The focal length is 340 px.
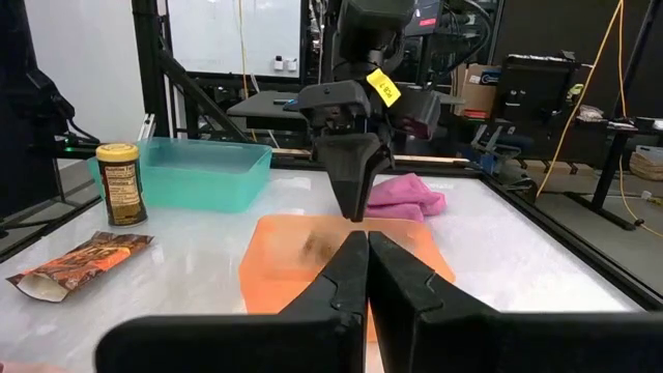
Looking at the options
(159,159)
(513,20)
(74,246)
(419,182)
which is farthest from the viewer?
(513,20)

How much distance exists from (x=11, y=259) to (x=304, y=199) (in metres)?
0.389

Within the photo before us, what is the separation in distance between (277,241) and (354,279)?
1.045 feet

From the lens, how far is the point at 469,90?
214.9 cm

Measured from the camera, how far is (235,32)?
2872mm

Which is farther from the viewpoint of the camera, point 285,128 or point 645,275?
point 645,275

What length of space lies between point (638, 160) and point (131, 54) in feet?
15.359

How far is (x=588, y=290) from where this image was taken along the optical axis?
1.310ft

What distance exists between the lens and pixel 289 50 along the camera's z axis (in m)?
2.936

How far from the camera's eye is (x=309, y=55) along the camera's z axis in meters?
2.977

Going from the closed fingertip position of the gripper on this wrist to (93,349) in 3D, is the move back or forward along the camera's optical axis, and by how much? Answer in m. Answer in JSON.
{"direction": "forward", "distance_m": 0.166}

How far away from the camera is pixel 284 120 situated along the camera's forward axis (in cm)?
109.3

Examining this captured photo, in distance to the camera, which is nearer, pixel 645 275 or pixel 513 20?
pixel 645 275

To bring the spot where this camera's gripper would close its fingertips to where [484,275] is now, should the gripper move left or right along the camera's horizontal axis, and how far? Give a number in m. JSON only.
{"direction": "right", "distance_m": 0.173}

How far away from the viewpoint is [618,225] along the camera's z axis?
102.16 inches

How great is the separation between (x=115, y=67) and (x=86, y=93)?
31.5 centimetres

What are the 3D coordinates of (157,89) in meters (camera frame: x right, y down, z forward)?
(-0.360, -0.198, 0.677)

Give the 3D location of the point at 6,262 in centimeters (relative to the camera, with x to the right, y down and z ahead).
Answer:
(-37.1, 8.4, 37.7)

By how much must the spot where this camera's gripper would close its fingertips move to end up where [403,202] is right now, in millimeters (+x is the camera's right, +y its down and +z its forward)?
(87, 3, 386)

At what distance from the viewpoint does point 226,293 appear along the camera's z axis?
353 millimetres

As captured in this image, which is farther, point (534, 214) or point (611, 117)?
point (611, 117)

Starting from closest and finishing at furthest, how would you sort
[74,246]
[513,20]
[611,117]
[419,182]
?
[74,246] → [419,182] → [611,117] → [513,20]

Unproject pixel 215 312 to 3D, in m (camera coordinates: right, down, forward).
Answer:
(-0.116, 0.120, 0.325)

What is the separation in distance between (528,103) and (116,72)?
2.894 metres

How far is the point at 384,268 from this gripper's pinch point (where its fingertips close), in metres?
0.030

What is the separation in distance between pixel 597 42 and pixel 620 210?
1.467 metres

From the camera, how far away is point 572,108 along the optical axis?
2.171 m
